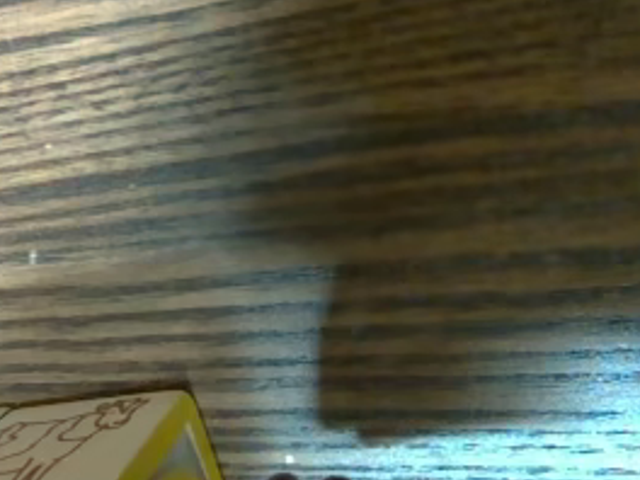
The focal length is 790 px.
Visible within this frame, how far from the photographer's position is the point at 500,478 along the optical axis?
10.3 cm

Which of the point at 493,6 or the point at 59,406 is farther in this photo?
the point at 59,406

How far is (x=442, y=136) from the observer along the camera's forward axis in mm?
89

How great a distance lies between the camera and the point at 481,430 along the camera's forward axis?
101 mm

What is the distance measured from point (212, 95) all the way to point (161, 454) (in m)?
0.046

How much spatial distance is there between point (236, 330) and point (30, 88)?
41 mm

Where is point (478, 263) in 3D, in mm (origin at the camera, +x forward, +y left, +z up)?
(93, -19, -3)

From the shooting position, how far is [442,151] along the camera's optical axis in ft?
0.294

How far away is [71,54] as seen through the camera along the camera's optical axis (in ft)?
0.315

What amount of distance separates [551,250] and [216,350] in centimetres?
4.6

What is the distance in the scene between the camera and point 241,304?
4.05 inches

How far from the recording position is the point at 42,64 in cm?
9.8

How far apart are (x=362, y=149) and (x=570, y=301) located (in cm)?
3.0

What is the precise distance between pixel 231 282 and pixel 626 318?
4.8 centimetres

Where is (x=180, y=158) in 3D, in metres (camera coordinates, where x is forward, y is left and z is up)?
(0.098, 0.017, 0.010)

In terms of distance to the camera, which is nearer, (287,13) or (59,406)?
(287,13)

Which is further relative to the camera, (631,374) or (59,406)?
(59,406)

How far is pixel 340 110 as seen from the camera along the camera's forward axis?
0.091 m

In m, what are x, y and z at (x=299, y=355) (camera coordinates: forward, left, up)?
(0.104, 0.003, -0.015)

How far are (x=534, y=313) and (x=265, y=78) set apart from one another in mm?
42

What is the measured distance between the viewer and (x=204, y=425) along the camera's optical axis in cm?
11.2
